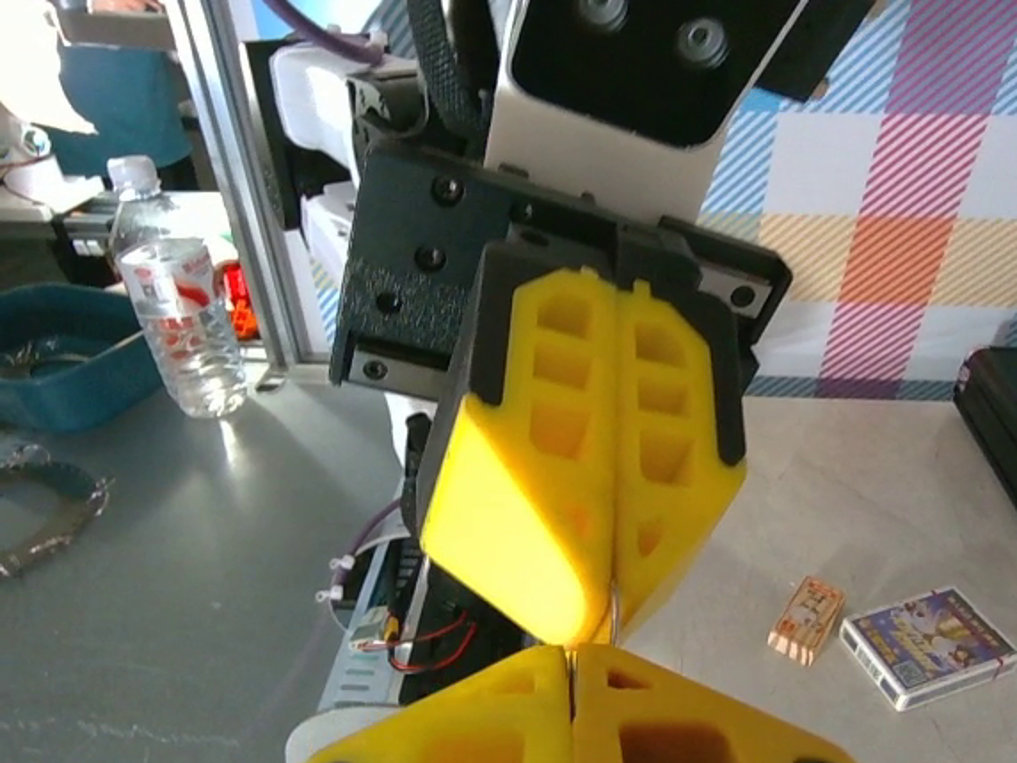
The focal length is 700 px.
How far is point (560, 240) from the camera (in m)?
0.140
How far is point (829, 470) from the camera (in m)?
0.593
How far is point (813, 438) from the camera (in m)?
0.629
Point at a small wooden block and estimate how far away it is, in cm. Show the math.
Location: (800, 632)
Edges: (786, 608), (829, 632)
Size in pixels = √((829 − 786)² + (632 − 608)²) = 49 px
Actual size ≈ 3.0 cm
Depth = focal length × actual size / size in pixels = 700 × 3.0 / 49 = 42.9 cm
